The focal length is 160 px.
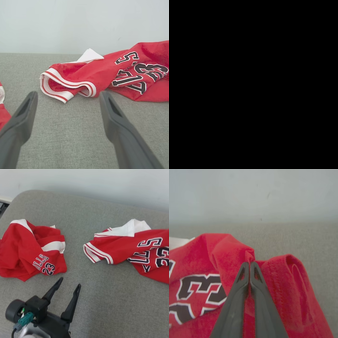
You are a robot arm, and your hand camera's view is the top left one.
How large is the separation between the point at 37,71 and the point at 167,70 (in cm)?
28.0

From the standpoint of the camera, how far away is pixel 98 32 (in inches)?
23.84

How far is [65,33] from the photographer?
1.887 feet

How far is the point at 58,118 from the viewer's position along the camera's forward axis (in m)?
0.241

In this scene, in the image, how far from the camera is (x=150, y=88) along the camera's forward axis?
32.0 centimetres

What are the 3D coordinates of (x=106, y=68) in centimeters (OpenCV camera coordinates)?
(4.0, -2.9, 28.8)

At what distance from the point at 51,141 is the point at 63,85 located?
0.323 feet

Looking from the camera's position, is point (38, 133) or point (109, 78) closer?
point (38, 133)

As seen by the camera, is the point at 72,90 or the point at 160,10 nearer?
the point at 72,90

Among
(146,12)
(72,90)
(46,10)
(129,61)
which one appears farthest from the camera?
(146,12)

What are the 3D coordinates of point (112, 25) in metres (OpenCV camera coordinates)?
(0.105, -0.224, 0.603)

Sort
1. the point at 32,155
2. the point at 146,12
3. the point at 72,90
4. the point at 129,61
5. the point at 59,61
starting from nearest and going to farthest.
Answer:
the point at 32,155 < the point at 72,90 < the point at 129,61 < the point at 59,61 < the point at 146,12

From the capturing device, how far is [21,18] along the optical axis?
505 mm

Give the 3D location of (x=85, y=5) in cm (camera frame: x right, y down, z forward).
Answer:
(0.6, -27.4, 53.2)

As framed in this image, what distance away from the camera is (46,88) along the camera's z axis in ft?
0.896

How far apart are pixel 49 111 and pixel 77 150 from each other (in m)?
0.074

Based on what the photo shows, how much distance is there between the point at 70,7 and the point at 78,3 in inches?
1.17

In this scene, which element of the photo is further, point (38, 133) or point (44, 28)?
point (44, 28)

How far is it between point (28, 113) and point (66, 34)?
0.539 m

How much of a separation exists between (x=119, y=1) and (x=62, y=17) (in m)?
0.207

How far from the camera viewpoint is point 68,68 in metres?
0.292

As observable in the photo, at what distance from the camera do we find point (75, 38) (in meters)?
0.596

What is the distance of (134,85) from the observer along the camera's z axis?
304mm
